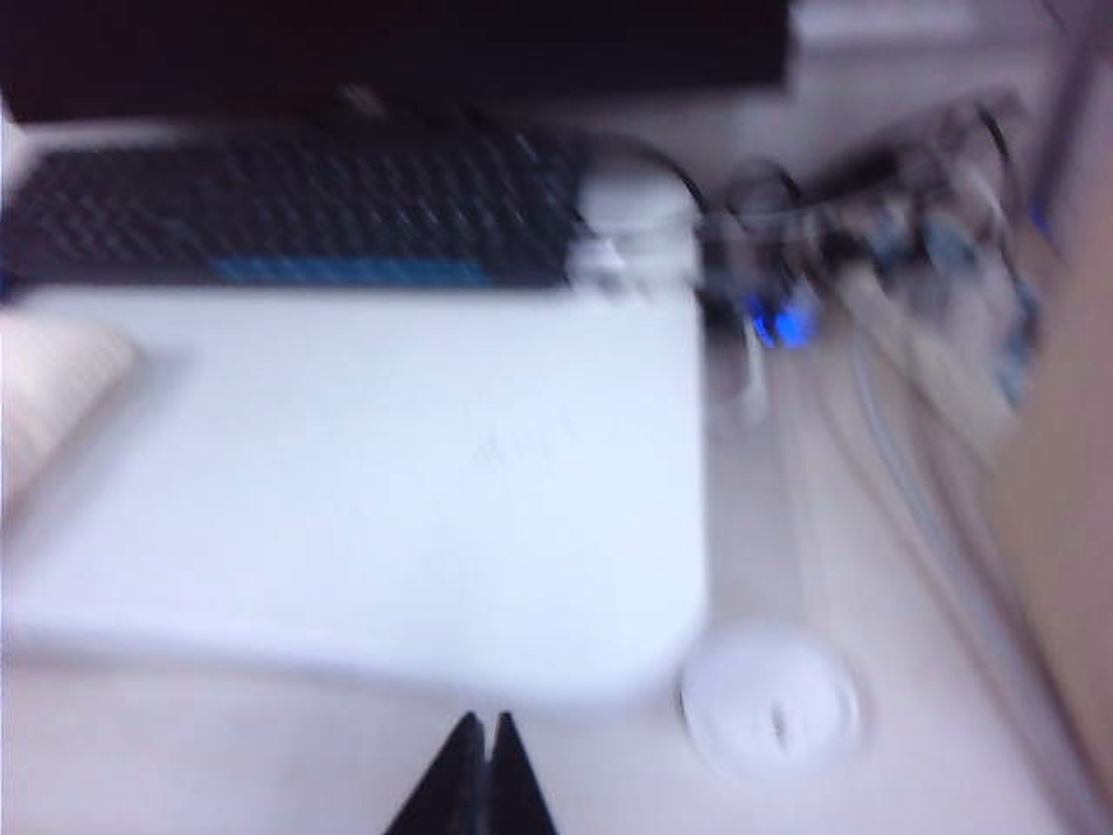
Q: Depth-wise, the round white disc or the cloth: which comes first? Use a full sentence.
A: Weighing the round white disc against the cloth for camera distance, the nearer is the round white disc.
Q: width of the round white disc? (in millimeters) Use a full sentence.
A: Width-wise, the round white disc comes in at 72 millimetres.
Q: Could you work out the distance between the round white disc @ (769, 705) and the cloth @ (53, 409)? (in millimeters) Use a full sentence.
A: The distance of the round white disc from the cloth is about 366 millimetres.
